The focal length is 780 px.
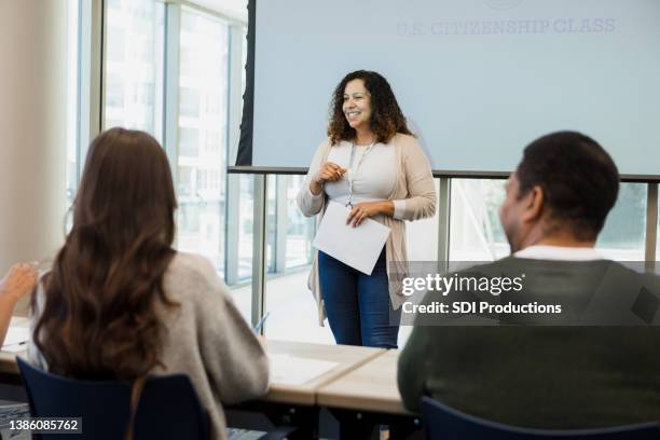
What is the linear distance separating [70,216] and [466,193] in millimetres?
2922

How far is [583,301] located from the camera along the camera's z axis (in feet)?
4.75

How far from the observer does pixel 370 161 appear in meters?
3.26

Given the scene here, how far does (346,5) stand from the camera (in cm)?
412

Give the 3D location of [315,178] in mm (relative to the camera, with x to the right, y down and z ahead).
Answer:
(-62, -176, 3295)

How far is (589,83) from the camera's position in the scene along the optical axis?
145 inches

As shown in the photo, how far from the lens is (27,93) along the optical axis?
4.52 metres

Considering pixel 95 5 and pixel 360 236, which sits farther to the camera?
pixel 95 5

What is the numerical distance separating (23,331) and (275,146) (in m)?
2.21

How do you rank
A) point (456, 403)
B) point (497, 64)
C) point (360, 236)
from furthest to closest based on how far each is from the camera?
point (497, 64) > point (360, 236) > point (456, 403)

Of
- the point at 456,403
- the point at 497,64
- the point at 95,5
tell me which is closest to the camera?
the point at 456,403

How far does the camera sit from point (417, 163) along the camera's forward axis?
129 inches

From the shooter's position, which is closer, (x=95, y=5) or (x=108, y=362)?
(x=108, y=362)

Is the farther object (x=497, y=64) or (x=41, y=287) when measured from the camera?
(x=497, y=64)

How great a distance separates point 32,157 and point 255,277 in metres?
1.49

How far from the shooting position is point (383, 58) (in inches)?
159

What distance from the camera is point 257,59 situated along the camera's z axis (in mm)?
4348

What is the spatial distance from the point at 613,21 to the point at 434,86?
35.0 inches

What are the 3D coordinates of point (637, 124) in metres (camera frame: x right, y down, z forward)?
(1.43, -0.44, 3.62)

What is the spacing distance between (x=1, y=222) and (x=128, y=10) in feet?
5.91

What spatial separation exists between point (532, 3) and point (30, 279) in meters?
2.73

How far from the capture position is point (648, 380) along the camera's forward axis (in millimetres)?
1396

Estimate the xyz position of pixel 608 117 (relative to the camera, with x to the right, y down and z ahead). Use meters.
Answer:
(1.31, -0.49, 3.66)
